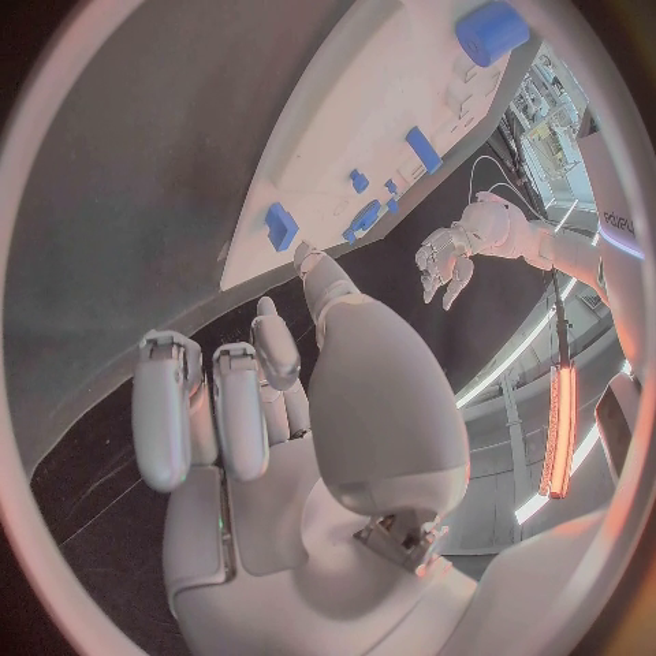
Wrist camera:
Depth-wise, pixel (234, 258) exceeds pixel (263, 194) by 1.7 in.
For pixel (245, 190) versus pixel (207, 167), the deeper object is pixel (245, 190).
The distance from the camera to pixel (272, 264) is 8.8 in.
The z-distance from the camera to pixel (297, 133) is 3.1 in.
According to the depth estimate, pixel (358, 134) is 4.0 in from the camera.
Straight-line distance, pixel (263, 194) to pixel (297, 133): 1.7 in.
